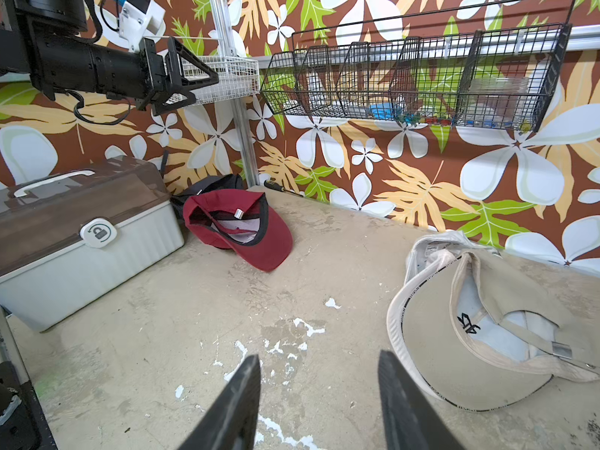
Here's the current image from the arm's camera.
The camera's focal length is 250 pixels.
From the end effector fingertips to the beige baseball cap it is 40.5 centimeters.
